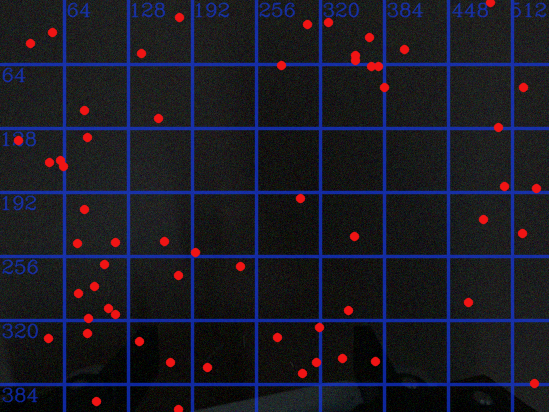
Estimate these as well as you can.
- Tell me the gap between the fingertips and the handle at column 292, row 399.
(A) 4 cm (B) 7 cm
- A
